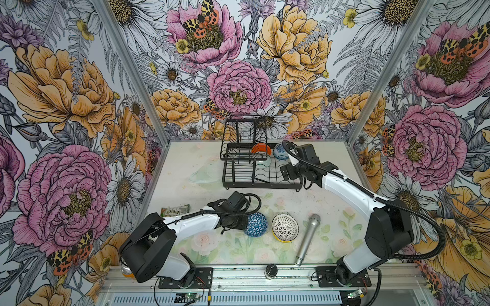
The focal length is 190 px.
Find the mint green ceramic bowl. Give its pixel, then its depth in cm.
(261, 164), 108.7 cm
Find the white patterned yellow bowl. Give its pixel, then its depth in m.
(285, 227), 0.851 m
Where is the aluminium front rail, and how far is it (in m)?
(261, 285), 0.746 m
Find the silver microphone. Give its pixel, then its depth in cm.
(315, 219), 86.5 cm
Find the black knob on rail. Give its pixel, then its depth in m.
(271, 270), 0.685 m
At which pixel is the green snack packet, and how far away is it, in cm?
(169, 211), 89.8 cm
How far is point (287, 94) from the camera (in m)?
1.031
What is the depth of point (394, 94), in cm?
90.3
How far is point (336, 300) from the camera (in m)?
0.716
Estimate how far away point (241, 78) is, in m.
0.971
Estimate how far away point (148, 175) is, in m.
1.085
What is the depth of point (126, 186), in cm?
88.2
